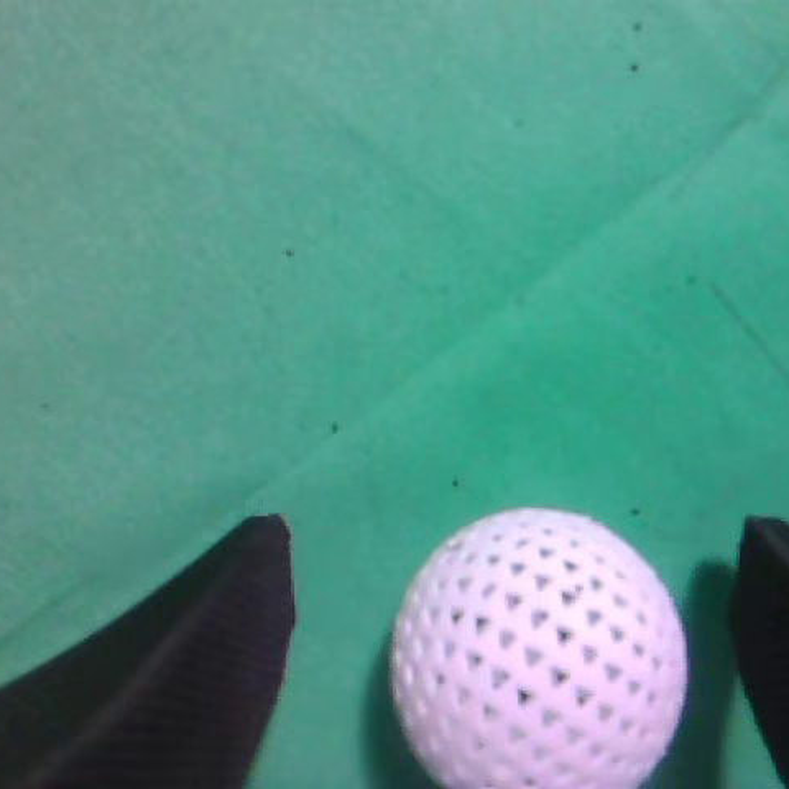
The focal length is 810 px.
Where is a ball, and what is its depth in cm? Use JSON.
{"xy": [536, 645], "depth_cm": 9.5}
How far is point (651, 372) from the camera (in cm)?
13.4
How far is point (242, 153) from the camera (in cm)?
12.5
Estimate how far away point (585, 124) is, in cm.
13.0
